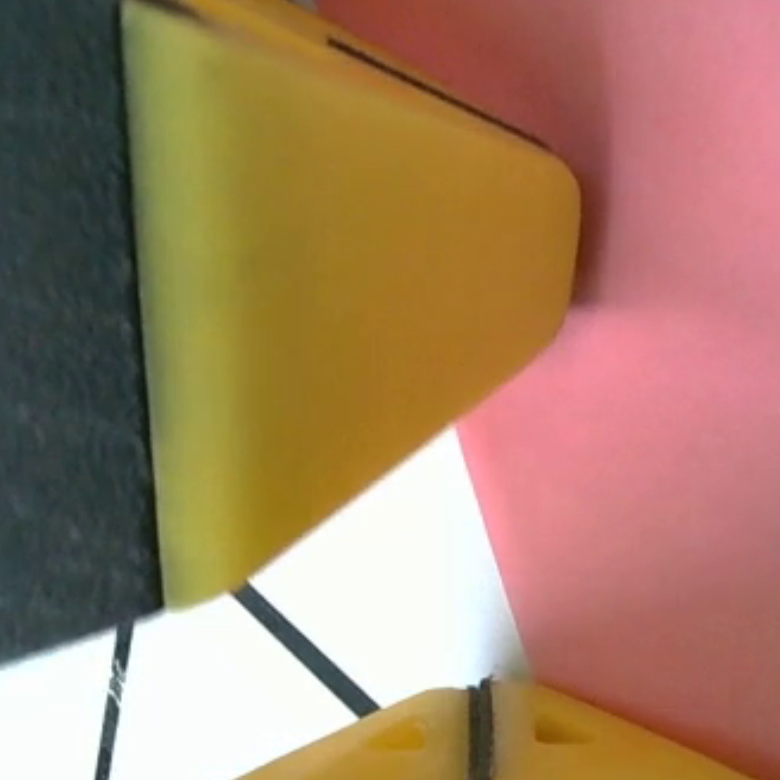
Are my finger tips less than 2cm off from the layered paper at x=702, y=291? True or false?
False

